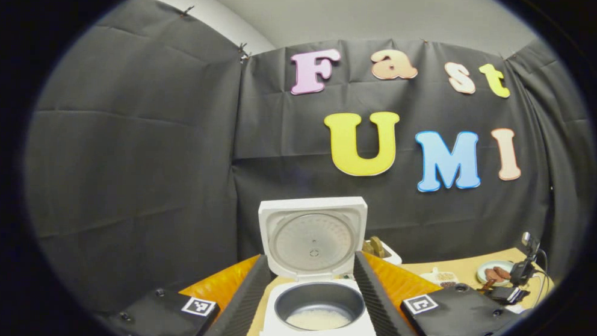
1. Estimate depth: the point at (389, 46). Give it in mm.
It's about 869 mm away.
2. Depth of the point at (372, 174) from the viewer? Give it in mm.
The point at (372, 174) sits about 865 mm away.
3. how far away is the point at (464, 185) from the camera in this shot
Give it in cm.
68.6 cm, roughly.
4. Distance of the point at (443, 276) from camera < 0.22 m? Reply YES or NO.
NO
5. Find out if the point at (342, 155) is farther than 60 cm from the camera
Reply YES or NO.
YES
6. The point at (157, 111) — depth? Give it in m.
Somewhere near 0.637 m.
